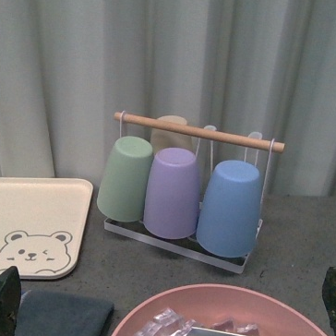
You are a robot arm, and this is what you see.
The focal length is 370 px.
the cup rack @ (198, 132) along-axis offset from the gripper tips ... 418 millimetres
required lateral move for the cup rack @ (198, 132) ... right
